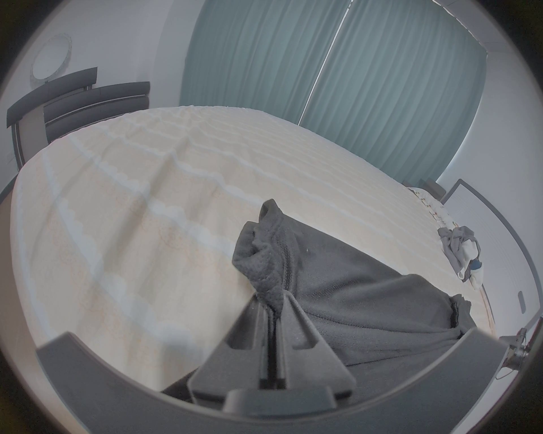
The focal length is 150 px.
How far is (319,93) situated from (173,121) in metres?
1.410

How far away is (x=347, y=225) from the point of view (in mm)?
208

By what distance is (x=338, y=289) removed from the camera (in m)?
0.120

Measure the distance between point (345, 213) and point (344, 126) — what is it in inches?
56.20

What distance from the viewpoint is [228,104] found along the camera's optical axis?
1.368 metres

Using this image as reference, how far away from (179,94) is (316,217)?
2.348 metres

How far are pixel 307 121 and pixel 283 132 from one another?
39.11 inches

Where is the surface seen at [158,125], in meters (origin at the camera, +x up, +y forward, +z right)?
(0.209, 0.248, -0.254)

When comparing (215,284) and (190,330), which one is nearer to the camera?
(190,330)

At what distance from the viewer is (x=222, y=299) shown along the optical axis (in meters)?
0.087

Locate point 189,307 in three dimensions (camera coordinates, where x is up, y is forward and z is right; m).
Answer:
(-0.056, 0.075, -0.051)

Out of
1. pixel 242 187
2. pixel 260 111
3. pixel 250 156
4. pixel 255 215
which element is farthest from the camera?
pixel 260 111

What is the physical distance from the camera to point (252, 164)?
0.787ft

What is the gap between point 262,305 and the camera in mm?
72

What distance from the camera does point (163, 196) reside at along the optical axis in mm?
125

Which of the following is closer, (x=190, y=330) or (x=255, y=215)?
(x=190, y=330)

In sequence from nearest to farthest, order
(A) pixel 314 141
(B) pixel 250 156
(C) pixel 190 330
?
(C) pixel 190 330, (B) pixel 250 156, (A) pixel 314 141

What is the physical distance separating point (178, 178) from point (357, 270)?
0.227 meters

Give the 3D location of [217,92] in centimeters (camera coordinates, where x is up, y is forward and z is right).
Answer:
(142.1, 130.0, -61.0)

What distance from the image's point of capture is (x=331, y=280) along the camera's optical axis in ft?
0.402

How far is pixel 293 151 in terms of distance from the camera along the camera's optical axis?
1.272ft

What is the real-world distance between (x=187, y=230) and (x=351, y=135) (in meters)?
1.623
